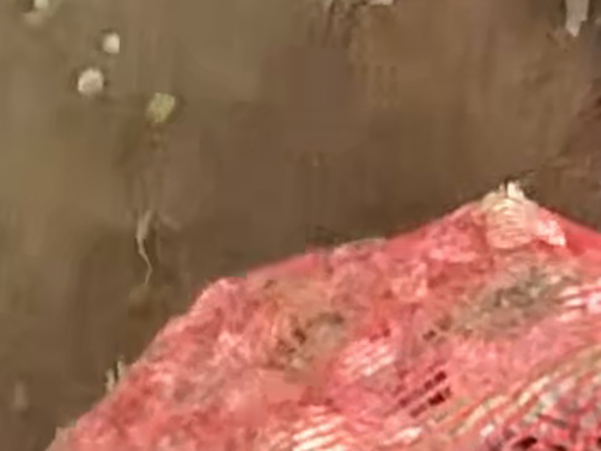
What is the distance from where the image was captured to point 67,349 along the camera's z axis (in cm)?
85.0

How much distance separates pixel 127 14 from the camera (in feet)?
2.770

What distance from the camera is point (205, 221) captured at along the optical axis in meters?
0.842

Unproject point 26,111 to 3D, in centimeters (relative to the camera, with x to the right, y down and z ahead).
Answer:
(-21.0, -8.7, 85.5)

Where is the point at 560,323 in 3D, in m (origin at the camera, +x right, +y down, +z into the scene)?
(0.069, 0.026, 0.298)

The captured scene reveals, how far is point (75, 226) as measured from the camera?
0.853 meters

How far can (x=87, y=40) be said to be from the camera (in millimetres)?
848

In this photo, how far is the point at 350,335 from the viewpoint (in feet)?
1.135

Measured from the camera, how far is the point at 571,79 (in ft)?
2.640

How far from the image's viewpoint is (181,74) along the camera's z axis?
0.845 m

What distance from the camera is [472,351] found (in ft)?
0.996
